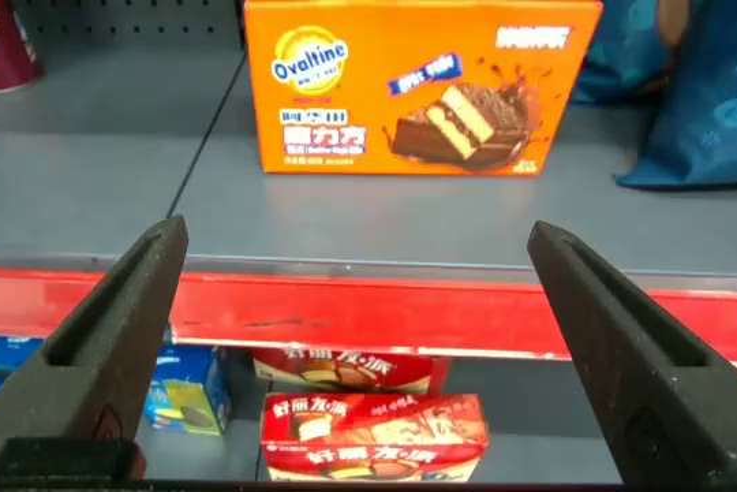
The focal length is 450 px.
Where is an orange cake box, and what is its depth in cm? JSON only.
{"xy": [419, 82], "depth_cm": 23.7}
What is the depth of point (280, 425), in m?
0.541
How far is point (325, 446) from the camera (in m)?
0.530
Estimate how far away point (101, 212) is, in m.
0.263
